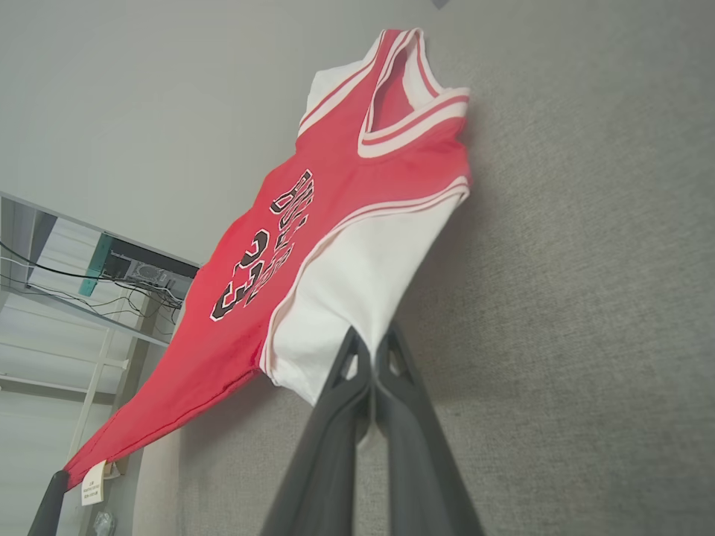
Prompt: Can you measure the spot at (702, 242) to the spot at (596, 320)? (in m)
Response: 0.036

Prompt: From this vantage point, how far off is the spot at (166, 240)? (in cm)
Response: 104.2

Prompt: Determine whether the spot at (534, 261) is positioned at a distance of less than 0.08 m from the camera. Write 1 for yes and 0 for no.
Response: 0

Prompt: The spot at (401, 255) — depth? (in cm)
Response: 14.4

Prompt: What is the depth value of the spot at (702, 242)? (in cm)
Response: 10.2

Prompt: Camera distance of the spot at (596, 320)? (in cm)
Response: 11.6

